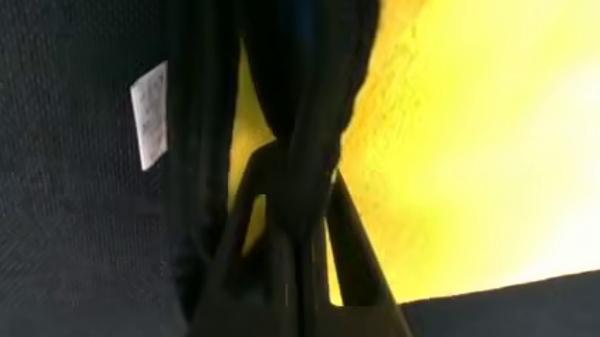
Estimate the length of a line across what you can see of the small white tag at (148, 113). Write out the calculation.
True size: about 2.7 cm
Edges: (148, 73), (149, 167)
Apparent size = sqrt((149 - 148)^2 + (167 - 73)^2) = 94 px
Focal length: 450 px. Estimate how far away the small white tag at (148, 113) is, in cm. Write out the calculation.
Distance from the camera = focal length * true size / apparent size = 450 * 2.7 / 94 = 12.9 cm
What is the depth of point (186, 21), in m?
0.116
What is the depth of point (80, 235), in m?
0.137
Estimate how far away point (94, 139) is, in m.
0.124
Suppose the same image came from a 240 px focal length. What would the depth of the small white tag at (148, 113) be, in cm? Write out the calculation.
Distance from the camera = focal length * true size / apparent size = 240 * 2.7 / 94 = 6.9 cm
